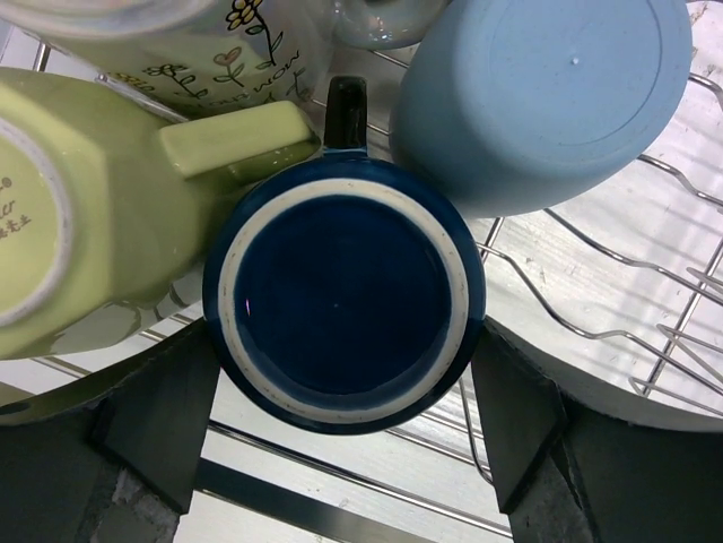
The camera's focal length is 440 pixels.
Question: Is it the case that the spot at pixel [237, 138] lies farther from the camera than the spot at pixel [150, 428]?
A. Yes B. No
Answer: A.

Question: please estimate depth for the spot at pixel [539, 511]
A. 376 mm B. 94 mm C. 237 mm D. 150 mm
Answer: B.

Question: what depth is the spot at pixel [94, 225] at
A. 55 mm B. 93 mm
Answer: B.

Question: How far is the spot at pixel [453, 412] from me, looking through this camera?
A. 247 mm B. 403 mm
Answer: A.

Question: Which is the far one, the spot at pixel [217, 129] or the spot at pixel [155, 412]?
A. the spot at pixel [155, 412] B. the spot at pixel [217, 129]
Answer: B.

